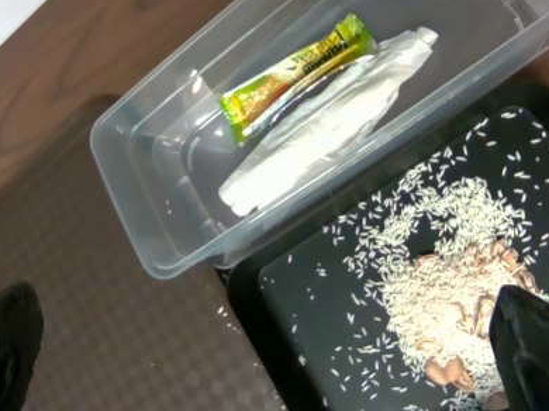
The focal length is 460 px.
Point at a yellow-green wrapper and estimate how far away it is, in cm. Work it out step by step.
Position in the image: (251, 102)
Edge pixels: (229, 122), (364, 25)
Apparent size = √((364 − 229)² + (122 − 25)²) = 166 px
Physical size ≈ 13.2 cm
Depth = focal length × physical size / apparent size = 460 × 13.2 / 166 = 36.6 cm
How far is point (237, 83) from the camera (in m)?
0.390
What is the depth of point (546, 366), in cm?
7.8
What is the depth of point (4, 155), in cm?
51.2
